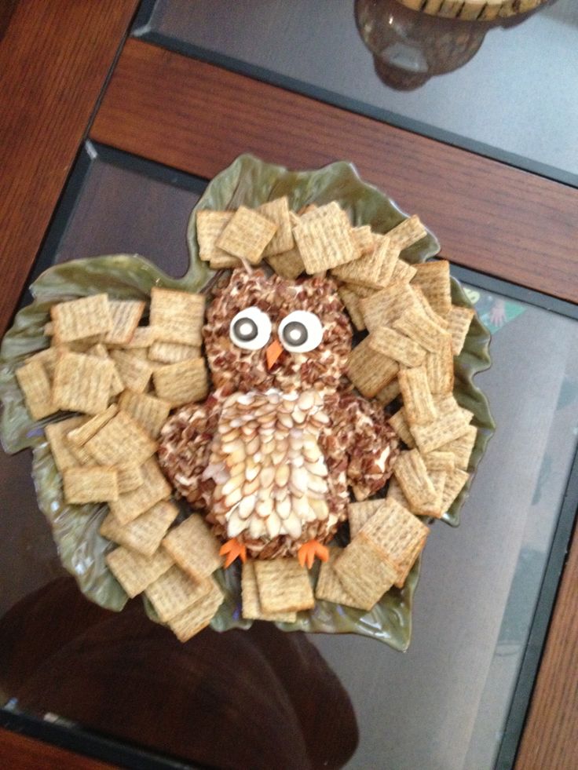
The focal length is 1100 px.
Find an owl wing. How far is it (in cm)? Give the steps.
Pixel: (190, 450)
Opposite edges: (188, 501), (192, 403)
Size in pixels = sqrt((192 - 188)^2 + (501 - 403)^2) = 98 px
Physical size ≈ 7.5 cm
Depth = focal length * physical size / size in pixels = 1100 * 7.5 / 98 = 84.2 cm
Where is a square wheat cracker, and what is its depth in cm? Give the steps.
Pixel: (396, 536)
Opposite edges: (382, 501), (404, 581)
Size in pixels = sqrt((404 - 382)^2 + (581 - 501)^2) = 83 px
Physical size ≈ 6.4 cm
Depth = focal length * physical size / size in pixels = 1100 * 6.4 / 83 = 84.8 cm
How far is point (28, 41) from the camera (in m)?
1.019
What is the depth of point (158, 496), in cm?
84.2
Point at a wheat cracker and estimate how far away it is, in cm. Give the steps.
Pixel: (141, 528)
Opposite edges: (104, 537), (177, 515)
Size in pixels = sqrt((177 - 104)^2 + (537 - 515)^2) = 76 px
Physical size ≈ 5.9 cm
Depth = focal length * physical size / size in pixels = 1100 * 5.9 / 76 = 85.4 cm
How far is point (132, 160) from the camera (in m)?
0.993
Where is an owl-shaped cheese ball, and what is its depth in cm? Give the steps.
Pixel: (276, 421)
Opposite edges: (274, 556), (279, 278)
Size in pixels = sqrt((279 - 274)^2 + (556 - 278)^2) = 278 px
Physical size ≈ 21.5 cm
Depth = focal length * physical size / size in pixels = 1100 * 21.5 / 278 = 85.1 cm
